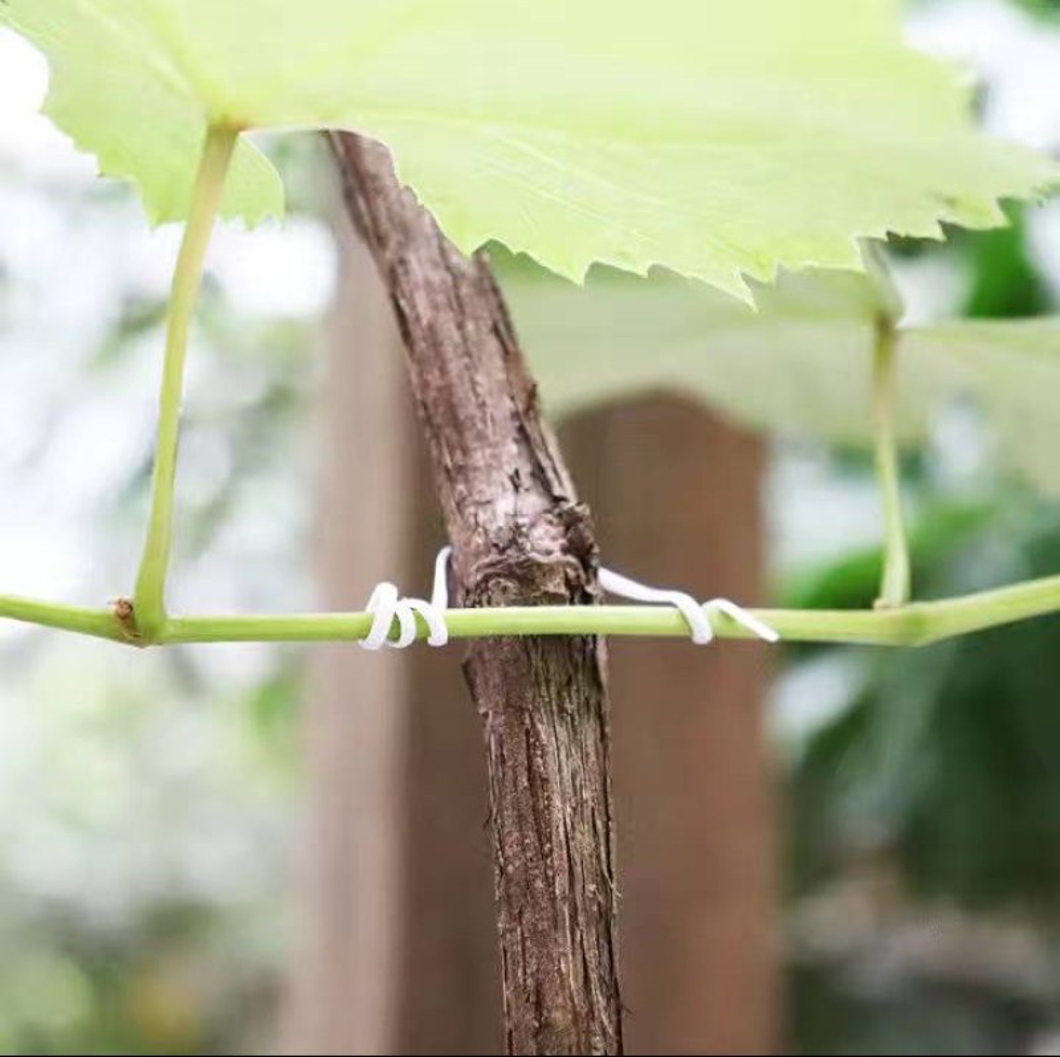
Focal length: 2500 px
length the leaf stem at (174, 376) please
~77 millimetres
